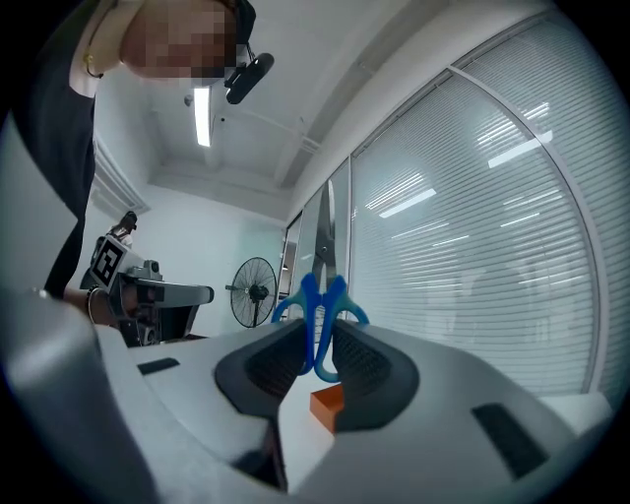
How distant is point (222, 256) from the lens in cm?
223.2

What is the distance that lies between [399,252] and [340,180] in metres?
0.94

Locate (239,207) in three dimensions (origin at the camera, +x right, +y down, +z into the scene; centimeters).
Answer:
(-149.1, -73.1, 256.1)

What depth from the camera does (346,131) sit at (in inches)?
56.71

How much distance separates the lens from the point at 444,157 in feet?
1.57

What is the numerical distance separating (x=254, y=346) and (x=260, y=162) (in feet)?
10.58

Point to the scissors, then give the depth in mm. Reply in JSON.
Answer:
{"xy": [313, 318], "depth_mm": 101}

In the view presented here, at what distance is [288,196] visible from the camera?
3.13 metres

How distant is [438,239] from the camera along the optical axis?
484 millimetres

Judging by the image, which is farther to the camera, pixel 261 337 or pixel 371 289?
pixel 371 289

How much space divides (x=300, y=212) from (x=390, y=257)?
1.77 m

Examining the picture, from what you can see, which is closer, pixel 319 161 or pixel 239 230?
pixel 319 161

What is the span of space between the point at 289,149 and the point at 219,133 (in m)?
1.27

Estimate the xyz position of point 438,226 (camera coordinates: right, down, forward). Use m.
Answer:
(0.477, -0.075, 0.491)

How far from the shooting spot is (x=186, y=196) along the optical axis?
2.10 meters

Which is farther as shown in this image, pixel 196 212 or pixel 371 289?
pixel 196 212

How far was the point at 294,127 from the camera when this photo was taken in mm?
1863

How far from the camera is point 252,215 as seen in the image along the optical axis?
8.672ft
